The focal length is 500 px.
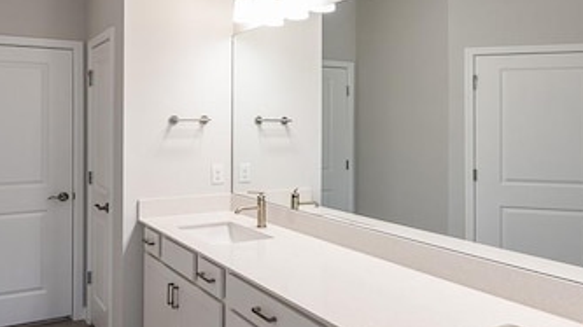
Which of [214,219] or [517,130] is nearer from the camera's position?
[517,130]

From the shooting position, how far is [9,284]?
320 cm

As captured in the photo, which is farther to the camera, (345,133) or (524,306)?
(345,133)

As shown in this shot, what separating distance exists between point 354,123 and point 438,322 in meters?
1.02

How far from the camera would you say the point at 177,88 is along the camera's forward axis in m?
2.80

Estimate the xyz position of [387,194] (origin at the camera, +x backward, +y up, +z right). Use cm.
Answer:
(-216, -12, 38)

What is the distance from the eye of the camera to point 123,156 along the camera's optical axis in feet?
8.68

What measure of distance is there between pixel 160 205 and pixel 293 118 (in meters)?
0.89

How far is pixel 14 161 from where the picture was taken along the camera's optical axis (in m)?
3.15

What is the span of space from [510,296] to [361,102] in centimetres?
95

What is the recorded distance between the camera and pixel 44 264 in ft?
10.8

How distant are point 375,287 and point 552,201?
589mm

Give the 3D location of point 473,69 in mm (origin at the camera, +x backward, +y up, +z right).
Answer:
(-1827, 328, 608)

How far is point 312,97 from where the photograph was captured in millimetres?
2516

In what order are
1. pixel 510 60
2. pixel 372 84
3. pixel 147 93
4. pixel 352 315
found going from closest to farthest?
pixel 352 315 → pixel 510 60 → pixel 372 84 → pixel 147 93

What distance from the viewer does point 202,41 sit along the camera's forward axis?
9.43 ft

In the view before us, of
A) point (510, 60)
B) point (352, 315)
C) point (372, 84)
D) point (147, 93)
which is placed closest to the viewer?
point (352, 315)

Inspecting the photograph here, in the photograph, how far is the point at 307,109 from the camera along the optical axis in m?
2.56

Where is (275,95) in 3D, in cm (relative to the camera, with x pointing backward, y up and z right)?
(-279, 38, -10)

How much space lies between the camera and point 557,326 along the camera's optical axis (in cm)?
147

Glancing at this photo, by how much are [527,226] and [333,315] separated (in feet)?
2.29

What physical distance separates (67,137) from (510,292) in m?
2.82
